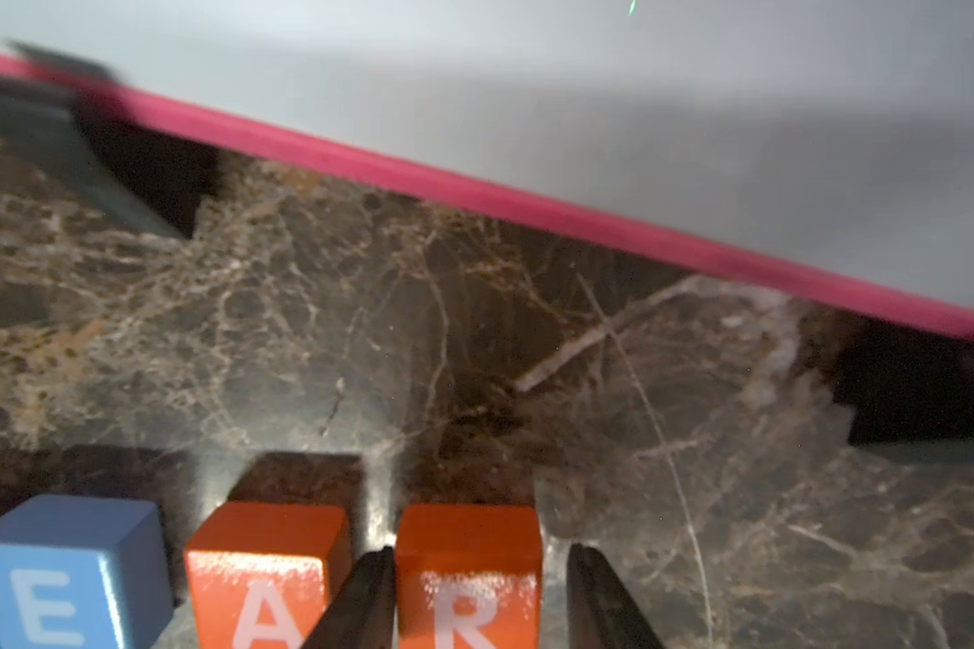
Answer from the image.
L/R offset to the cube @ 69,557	8.3 centimeters left
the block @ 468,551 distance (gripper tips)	1.1 centimeters
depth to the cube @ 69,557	9.2 centimeters
